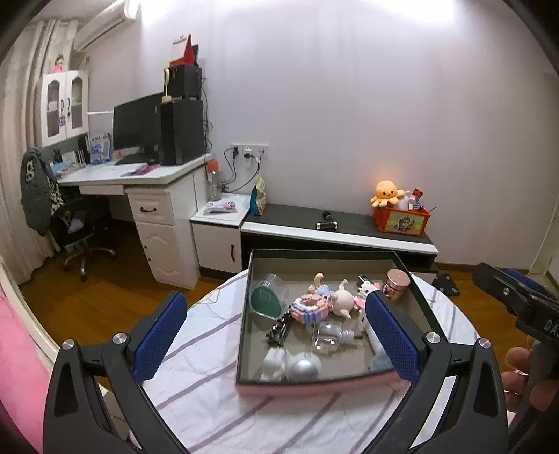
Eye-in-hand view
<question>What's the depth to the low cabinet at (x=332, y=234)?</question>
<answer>1.128 metres</answer>
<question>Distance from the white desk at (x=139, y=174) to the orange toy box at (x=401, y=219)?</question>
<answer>1.490 metres</answer>
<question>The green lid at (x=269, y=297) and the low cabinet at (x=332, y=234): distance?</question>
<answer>0.905 metres</answer>
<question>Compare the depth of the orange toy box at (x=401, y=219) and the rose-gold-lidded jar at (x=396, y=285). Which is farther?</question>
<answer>the orange toy box</answer>
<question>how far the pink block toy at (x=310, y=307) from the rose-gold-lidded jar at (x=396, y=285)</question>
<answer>0.153 metres</answer>
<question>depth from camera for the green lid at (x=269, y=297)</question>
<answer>0.283 metres</answer>
